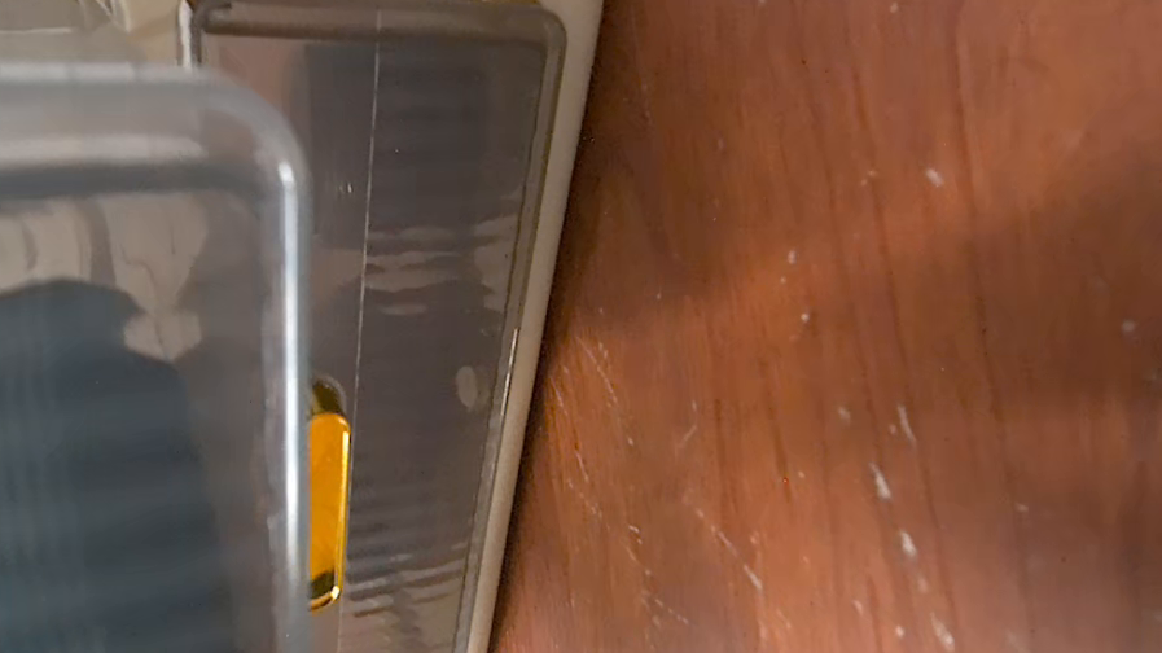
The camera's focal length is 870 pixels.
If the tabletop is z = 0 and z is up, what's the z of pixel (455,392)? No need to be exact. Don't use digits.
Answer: Twenty-six millimetres.
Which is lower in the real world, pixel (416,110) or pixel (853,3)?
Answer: Pixel (853,3).
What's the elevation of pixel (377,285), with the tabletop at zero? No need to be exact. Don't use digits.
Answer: Forty-four millimetres.
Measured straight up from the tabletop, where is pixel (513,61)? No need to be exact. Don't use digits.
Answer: Twenty-two millimetres.
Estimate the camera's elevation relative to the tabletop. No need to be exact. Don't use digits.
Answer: Ninety-one millimetres.
